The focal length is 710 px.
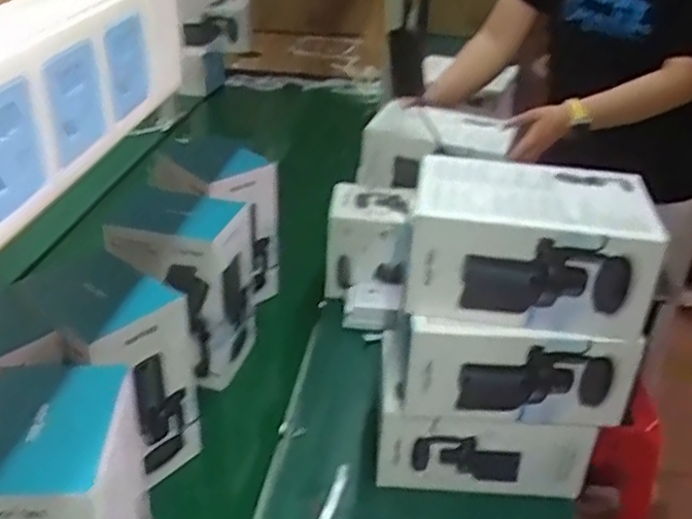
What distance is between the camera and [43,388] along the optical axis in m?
0.608

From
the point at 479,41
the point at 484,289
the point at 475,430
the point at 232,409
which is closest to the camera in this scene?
the point at 484,289

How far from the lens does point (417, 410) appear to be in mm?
769

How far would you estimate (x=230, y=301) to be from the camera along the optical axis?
93.8cm

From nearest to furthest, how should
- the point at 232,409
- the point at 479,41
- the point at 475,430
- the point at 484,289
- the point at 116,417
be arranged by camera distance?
the point at 116,417, the point at 484,289, the point at 475,430, the point at 232,409, the point at 479,41

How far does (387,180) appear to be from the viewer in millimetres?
1177

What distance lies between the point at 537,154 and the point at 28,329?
80.8 centimetres

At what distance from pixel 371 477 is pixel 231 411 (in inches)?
10.32

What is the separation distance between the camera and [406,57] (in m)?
1.048

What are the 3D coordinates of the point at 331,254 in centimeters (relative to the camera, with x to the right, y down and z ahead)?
(-2.3, -0.7, 112.4)

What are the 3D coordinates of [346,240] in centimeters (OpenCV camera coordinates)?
(0.1, -2.9, 109.1)

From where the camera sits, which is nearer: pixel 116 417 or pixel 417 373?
pixel 116 417

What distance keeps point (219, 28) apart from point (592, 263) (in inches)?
52.30

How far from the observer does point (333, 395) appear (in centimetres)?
95.2

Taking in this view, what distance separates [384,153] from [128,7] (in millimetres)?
899

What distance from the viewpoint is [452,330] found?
28.04 inches

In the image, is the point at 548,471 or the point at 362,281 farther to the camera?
the point at 362,281

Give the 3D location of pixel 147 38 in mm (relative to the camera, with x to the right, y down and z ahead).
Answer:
(-78, -87, 283)

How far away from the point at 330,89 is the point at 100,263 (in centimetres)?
120.0

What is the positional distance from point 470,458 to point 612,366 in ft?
0.640

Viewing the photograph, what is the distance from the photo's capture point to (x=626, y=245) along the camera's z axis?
0.652 meters

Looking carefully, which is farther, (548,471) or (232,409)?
(232,409)

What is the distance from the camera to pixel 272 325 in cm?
111.3
